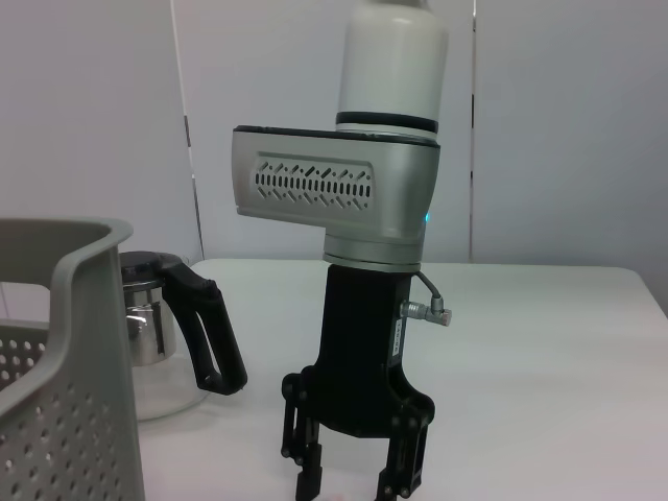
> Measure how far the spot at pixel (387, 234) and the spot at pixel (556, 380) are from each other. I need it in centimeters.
30.8 cm
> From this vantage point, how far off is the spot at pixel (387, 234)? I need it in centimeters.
28.1 cm
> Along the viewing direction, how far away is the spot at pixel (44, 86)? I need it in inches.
24.0 in
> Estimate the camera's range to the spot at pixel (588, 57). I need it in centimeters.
73.5 cm
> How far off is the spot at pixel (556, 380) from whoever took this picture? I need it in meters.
0.520 m
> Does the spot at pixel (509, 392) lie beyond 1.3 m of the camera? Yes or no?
no
